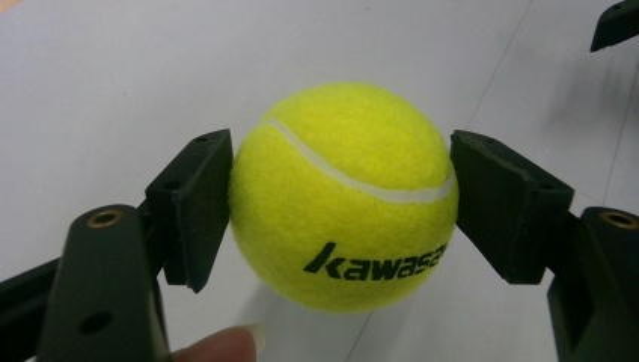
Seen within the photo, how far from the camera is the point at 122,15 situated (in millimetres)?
226

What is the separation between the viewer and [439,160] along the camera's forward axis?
0.244 ft

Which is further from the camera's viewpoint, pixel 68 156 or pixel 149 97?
pixel 149 97

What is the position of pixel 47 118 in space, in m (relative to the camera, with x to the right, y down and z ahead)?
(-0.157, -0.036, 0.187)

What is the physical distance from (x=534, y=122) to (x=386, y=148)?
0.678 feet

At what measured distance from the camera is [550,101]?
23.2cm

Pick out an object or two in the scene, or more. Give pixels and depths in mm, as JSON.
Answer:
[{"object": "tennis ball", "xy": [342, 196], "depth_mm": 64}]

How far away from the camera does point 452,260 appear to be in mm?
175

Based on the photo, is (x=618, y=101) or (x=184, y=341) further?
(x=618, y=101)

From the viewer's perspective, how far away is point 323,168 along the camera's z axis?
6.5cm

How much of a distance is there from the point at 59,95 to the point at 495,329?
0.904 ft

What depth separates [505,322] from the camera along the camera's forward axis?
16.4 cm

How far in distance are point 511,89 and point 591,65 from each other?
3.12 inches

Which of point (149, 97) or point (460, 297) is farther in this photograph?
point (149, 97)

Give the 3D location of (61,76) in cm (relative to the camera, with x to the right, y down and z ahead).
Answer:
(-16.0, -6.5, 20.0)

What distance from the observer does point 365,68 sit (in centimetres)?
22.7

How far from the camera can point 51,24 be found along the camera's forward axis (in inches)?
8.55

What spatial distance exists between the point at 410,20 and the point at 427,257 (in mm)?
235
